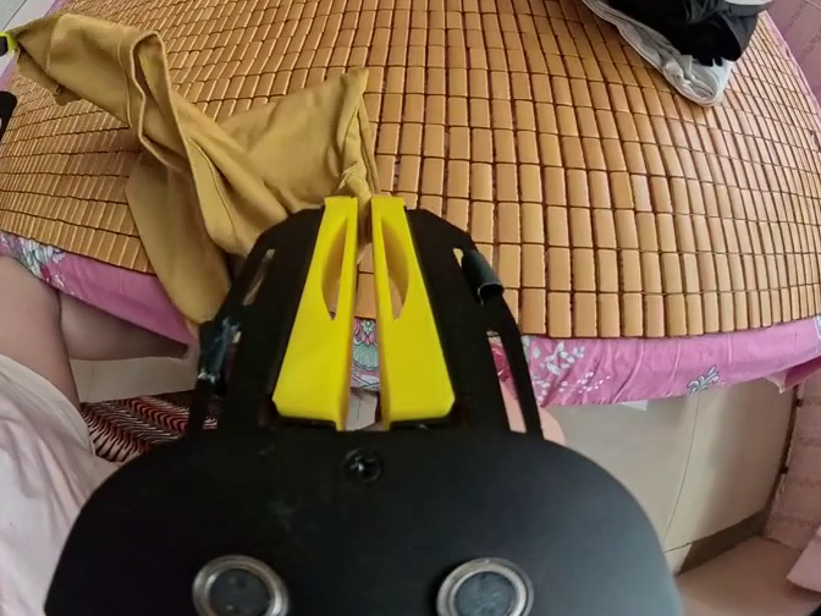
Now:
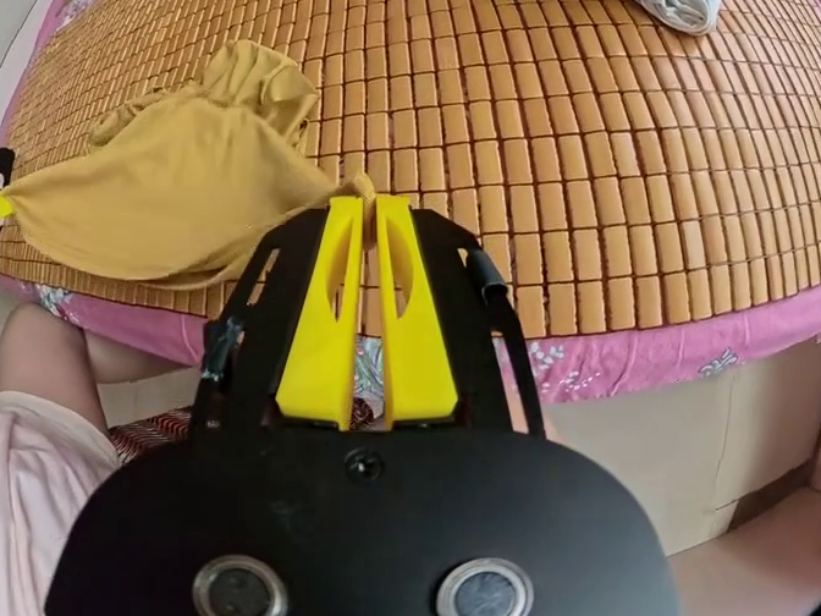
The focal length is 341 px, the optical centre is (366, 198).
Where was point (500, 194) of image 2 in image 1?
[538, 211]
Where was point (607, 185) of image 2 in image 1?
[626, 215]
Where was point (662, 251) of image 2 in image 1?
[666, 275]
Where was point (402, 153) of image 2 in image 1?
[454, 163]
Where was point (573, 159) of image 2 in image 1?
[599, 191]
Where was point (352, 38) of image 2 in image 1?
[414, 55]
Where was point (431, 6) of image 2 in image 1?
[488, 42]
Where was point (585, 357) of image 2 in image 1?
[600, 360]
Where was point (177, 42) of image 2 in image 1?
[225, 23]
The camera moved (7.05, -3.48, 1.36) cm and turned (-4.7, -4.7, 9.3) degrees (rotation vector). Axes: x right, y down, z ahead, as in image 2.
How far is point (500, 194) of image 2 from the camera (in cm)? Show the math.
Same point in image 1: (538, 211)
Lens distortion: too large to triangulate
Depth: about 25.4 cm
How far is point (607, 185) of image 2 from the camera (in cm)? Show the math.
Same point in image 1: (626, 215)
Lens distortion: too large to triangulate
Depth: about 22.8 cm
